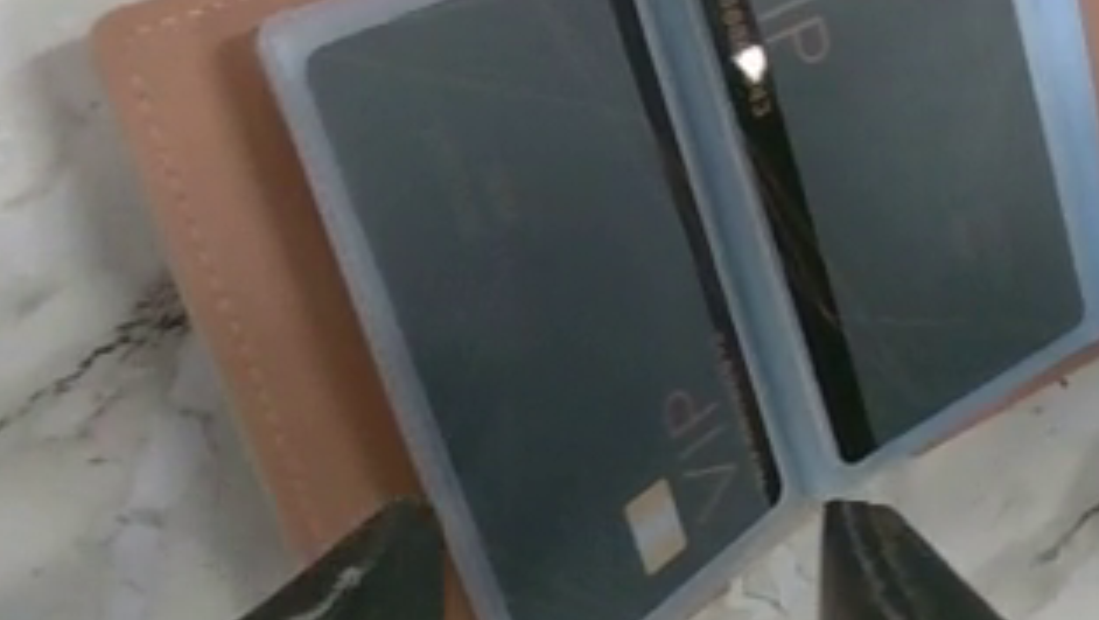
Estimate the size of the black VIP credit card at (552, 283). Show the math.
Real size ≈ 8.4 cm
Opposite edges: (455, 0), (661, 599)
Apparent size = √((661 − 455)² + (599 − 0)²) = 633 px
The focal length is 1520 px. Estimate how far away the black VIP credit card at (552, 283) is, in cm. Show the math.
Distance = focal length × real size ÷ apparent size = 1520 × 8.4 ÷ 633 = 20.2 cm
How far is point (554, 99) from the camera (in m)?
0.19
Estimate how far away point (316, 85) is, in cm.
16.8
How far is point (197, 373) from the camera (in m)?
0.19
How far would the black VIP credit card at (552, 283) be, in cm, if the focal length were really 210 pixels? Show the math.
Distance = focal length × real size ÷ apparent size = 210 × 8.4 ÷ 633 = 2.8 cm
